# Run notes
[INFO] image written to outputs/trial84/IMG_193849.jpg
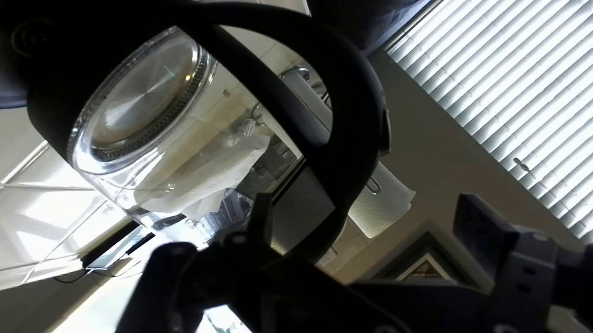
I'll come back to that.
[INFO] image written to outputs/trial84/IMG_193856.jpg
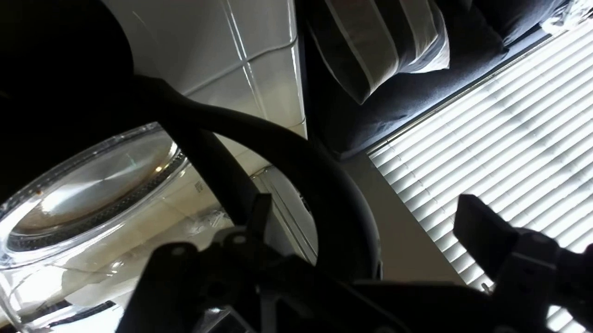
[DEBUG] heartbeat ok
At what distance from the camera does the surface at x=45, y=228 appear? Looks like 23.5 cm.
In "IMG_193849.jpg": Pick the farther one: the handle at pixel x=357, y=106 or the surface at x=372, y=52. I think the surface at x=372, y=52.
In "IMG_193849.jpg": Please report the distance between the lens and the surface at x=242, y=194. It's 77.1 cm away.
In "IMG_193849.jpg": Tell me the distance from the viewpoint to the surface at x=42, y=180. Depth: 37.3 cm.
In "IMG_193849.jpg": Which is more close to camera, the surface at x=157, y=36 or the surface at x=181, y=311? The surface at x=181, y=311 is the nearer one.
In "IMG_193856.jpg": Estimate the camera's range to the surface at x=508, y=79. Estimated at 145.3 cm.
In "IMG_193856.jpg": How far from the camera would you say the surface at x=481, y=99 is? The surface at x=481, y=99 sits about 143.4 cm away.
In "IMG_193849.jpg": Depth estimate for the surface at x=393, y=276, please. Roughly 115.6 cm.
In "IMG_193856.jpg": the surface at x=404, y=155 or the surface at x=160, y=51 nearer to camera The surface at x=160, y=51 sits closer.
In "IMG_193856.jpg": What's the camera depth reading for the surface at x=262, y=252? Somewhere near 10.7 cm.
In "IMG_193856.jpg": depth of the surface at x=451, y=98 I'd say 141.5 cm.
